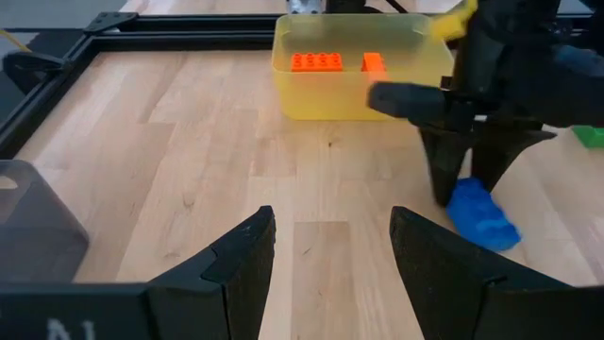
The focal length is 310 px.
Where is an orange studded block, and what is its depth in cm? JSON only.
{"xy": [307, 61], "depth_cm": 37.5}
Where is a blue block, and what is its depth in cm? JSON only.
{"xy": [485, 228], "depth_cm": 23.1}
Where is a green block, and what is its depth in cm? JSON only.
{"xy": [586, 133], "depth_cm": 31.7}
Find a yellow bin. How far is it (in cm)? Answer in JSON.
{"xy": [324, 95], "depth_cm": 31.6}
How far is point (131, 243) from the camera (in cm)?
25.5
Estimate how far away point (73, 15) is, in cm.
234.9
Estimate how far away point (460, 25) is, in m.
0.22
